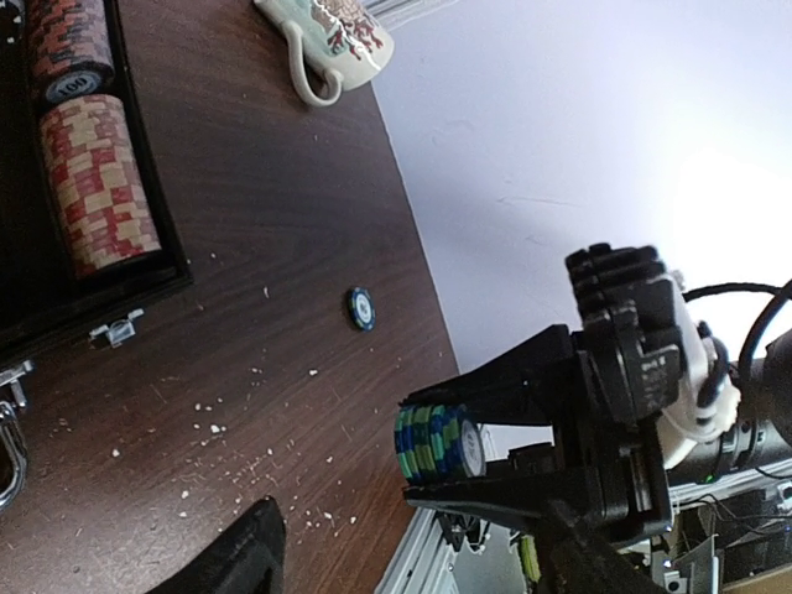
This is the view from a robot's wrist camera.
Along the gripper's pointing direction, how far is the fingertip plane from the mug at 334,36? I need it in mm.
357 mm.
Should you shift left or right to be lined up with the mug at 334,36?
Left.
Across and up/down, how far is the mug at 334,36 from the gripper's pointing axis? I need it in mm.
75 mm to the left / 187 mm up.
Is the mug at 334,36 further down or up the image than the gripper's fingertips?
Up.
